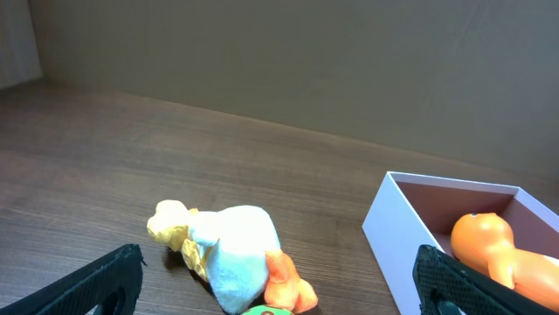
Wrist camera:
How far off is point (x=247, y=80) from whoever took this picture? Tell me briefly.
Close to 59.0 cm.
Say which is nearer to the lens: point (x=307, y=235) or point (x=61, y=291). Answer in a sentence.
It looks like point (x=61, y=291) is nearer.
Roughly how far is point (x=247, y=80) from point (x=150, y=290) in the actual scene? Tell me briefly.
~44.1 cm
From where this photo was taken, how far away is point (x=294, y=201)? Answer in a sentence.
It's 40.6 cm away.
Depth reading at point (x=475, y=112)? Tell me briefly.
Roughly 58.4 cm.
Identify whichever of point (x=150, y=290) and point (x=295, y=199) lies farther from the camera. Answer in a sentence.
That's point (x=295, y=199).
